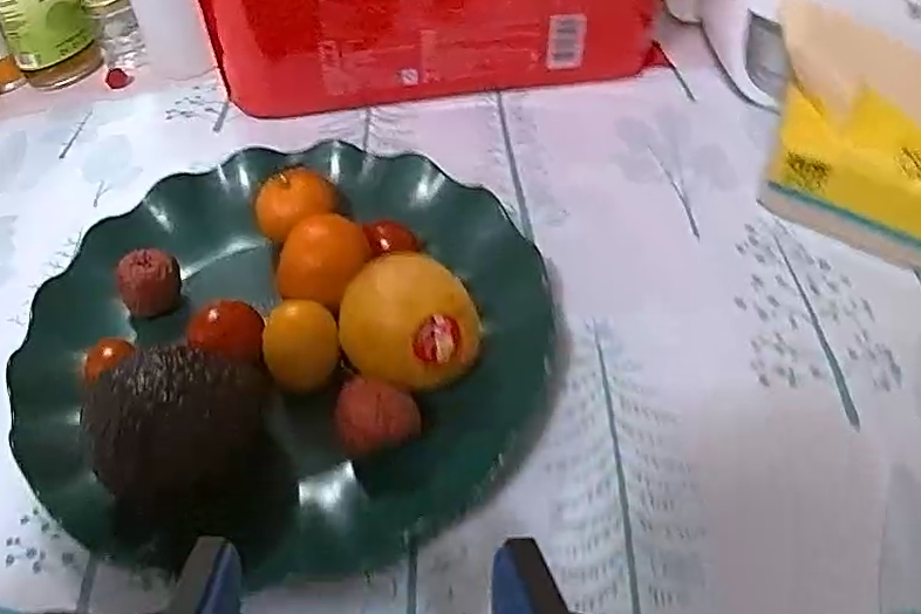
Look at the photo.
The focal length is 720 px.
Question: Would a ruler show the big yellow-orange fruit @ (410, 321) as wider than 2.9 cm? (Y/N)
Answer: Y

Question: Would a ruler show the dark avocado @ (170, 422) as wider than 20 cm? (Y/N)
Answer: N

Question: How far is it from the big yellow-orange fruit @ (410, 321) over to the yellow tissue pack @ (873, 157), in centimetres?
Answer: 25.9

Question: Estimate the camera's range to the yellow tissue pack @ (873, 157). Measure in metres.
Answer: 0.285

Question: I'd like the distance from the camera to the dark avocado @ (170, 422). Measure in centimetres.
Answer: 23.9

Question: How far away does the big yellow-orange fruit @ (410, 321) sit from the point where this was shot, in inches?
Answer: 10.3

